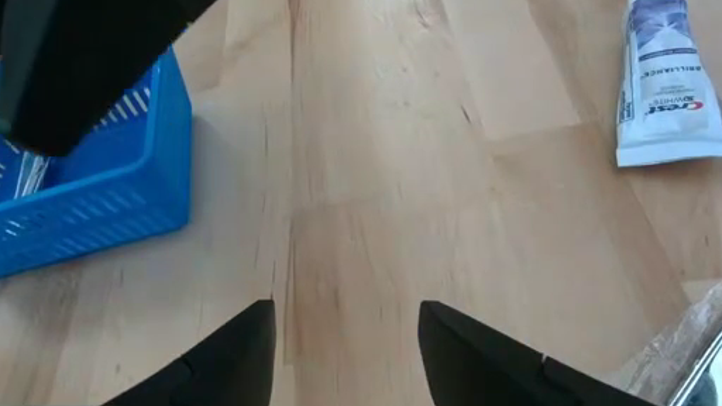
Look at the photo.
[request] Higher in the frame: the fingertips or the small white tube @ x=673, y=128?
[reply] the small white tube @ x=673, y=128
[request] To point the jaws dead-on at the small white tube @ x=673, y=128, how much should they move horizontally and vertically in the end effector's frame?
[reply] right: 129mm, up: 38mm
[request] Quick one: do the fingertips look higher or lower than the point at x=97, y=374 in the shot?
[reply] higher
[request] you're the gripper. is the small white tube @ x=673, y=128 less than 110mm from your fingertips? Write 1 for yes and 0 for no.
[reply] 0
